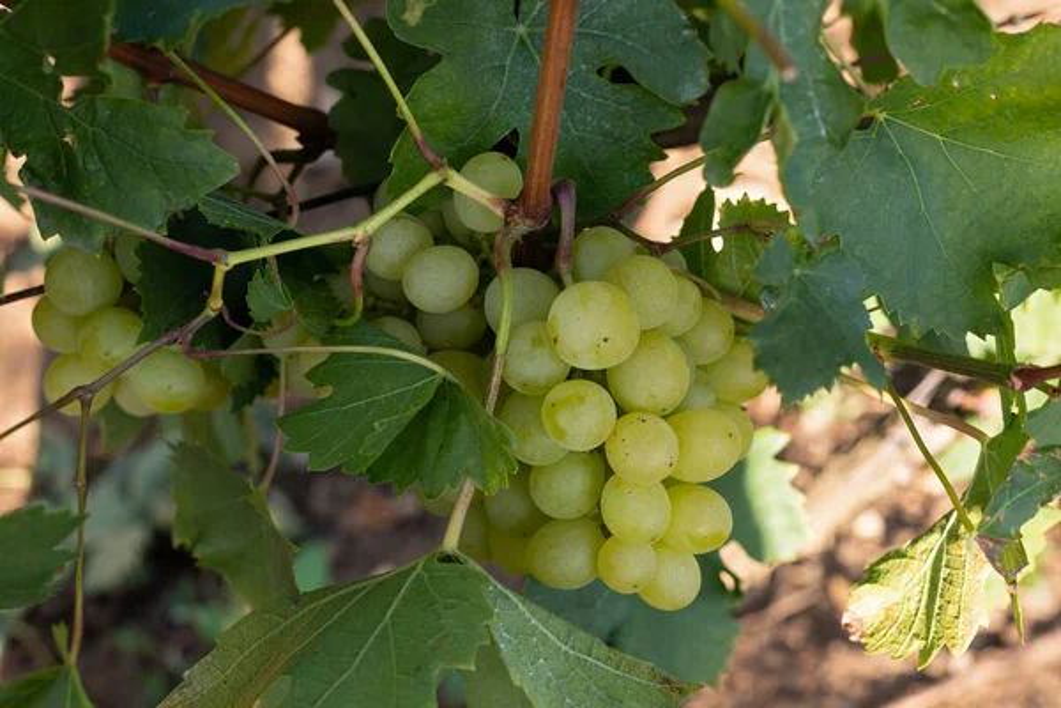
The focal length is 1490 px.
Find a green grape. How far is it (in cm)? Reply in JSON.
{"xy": [593, 326], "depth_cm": 27.1}
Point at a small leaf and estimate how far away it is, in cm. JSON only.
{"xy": [230, 530], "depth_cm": 35.3}
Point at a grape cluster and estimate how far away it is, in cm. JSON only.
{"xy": [112, 338], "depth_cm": 30.7}
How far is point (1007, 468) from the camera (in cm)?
28.7
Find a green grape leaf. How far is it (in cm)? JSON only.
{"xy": [396, 422], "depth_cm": 28.0}
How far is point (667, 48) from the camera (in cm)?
28.0
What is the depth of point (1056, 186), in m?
0.284
